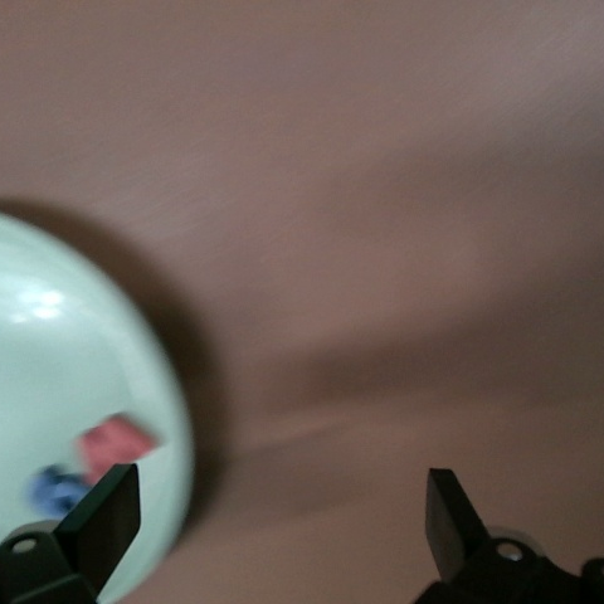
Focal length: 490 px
Prompt: How far from the tips of my gripper is the green plate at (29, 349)?
[A] 27.9 cm
[B] 7.0 cm
[C] 3.5 cm
[D] 14.0 cm
Response: D

